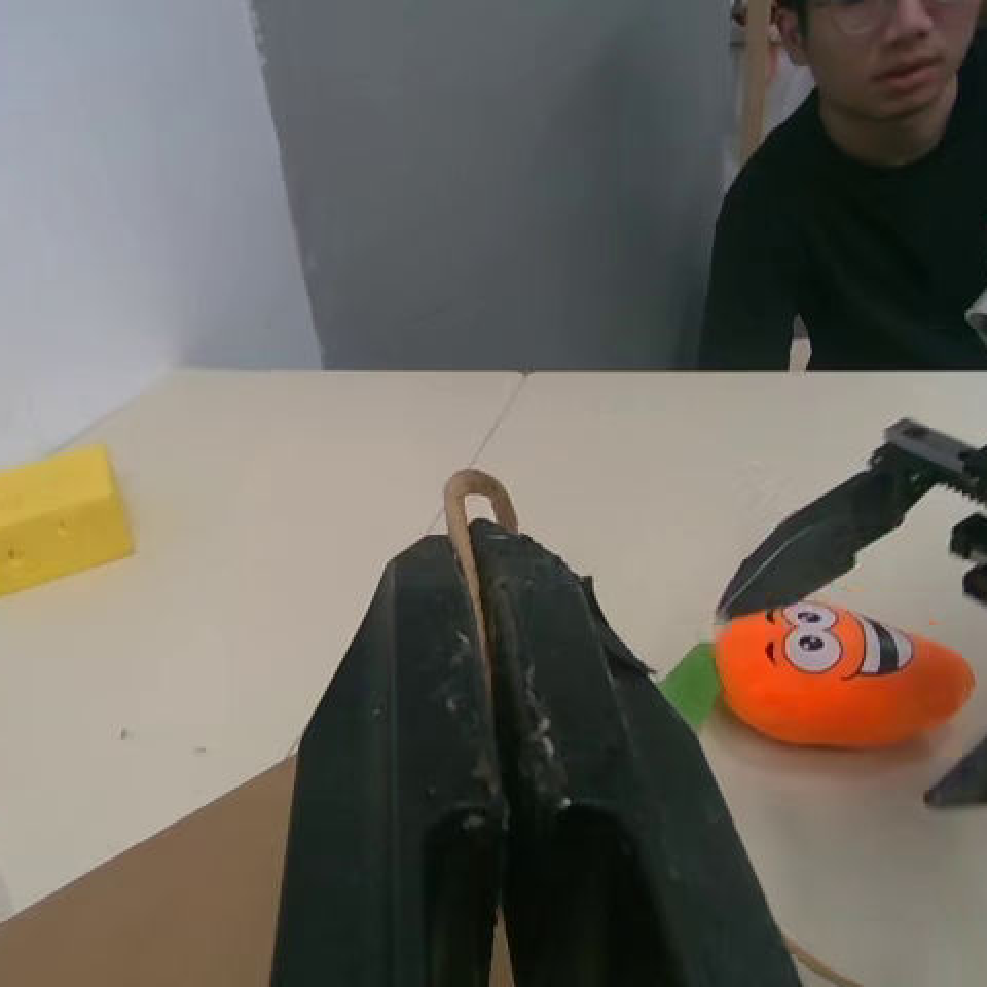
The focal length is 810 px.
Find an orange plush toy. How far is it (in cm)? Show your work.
Position in the image: (821, 677)
Endpoints: (817, 745), (861, 615)
Apparent size = sqrt((861 - 817)^2 + (745 - 615)^2) = 137 px
Actual size: about 5.5 cm
Depth = focal length * actual size / apparent size = 810 * 5.5 / 137 = 32.5 cm
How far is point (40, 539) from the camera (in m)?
0.52
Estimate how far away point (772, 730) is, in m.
0.32
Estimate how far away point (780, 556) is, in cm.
24.3
